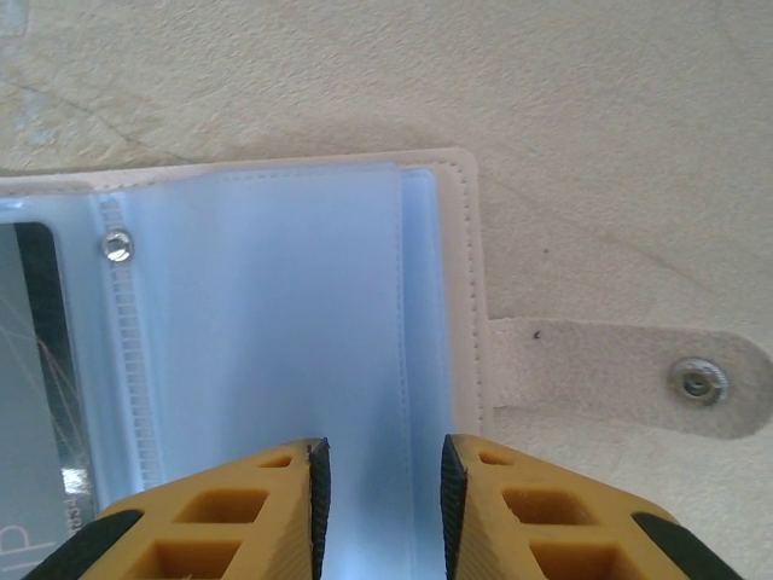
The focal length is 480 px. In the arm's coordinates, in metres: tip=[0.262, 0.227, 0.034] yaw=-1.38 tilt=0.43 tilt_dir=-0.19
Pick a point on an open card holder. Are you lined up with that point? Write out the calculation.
Open card holder: pixel (278, 326)
Spot straight below the gripper: (376, 431)
Gap right in the picture ≈ -0.022 m
Gap up in the picture ≈ 0.025 m
Picture right, in the arm's axes = (cos(yaw), sin(yaw)) = (cos(-1.38), sin(-1.38)) = (0.190, -0.982)
Picture up, in the arm's axes = (-sin(yaw), cos(yaw)) = (0.982, 0.190)
Move = gap right * picture right + gap up * picture up = -0.022 * (0.190, -0.982) + 0.025 * (0.982, 0.190) = (0.020, 0.026) m
Goal = tip + move = (0.262, 0.227) + (0.020, 0.026) = (0.282, 0.253) m
Length of the move = sqrt(0.020^2 + 0.026^2) = 0.033 m
Lined up (within 0.02 m)? 0.033 >= 0.02, so no
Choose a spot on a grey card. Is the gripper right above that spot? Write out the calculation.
Grey card: pixel (24, 363)
Spot straight below the gripper: (376, 431)
Gap right in the picture ≈ -0.073 m
Gap up in the picture ≈ 0.019 m
Picture right, in the arm's axes = (cos(yaw), sin(yaw)) = (cos(-1.38), sin(-1.38)) = (0.190, -0.982)
Picture up, in the arm's axes = (-sin(yaw), cos(yaw)) = (0.982, 0.190)
Move = gap right * picture right + gap up * picture up = -0.073 * (0.190, -0.982) + 0.019 * (0.982, 0.190) = (0.005, 0.075) m
Goal = tip + move = (0.262, 0.227) + (0.005, 0.075) = (0.267, 0.302) m
Length of the move = sqrt(0.005^2 + 0.075^2) = 0.075 m
Lined up (within 0.02 m)? 0.075 >= 0.02, so no
